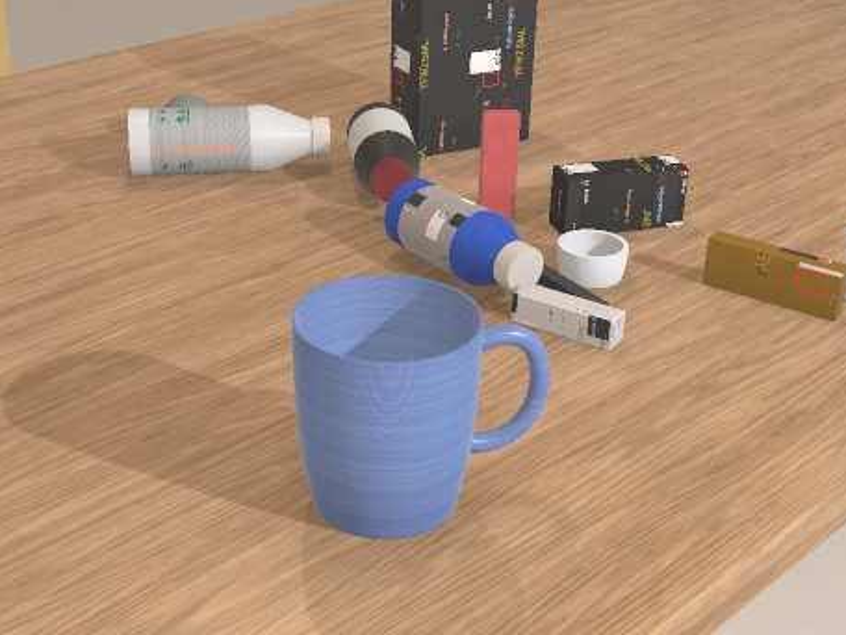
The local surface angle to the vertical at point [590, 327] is 1 degree.
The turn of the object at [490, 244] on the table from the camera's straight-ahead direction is 40 degrees.
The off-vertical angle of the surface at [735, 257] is 0 degrees.
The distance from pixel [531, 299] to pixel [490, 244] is 4.9 cm.
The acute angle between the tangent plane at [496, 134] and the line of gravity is 0 degrees.
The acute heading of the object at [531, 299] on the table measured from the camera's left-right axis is 33 degrees.
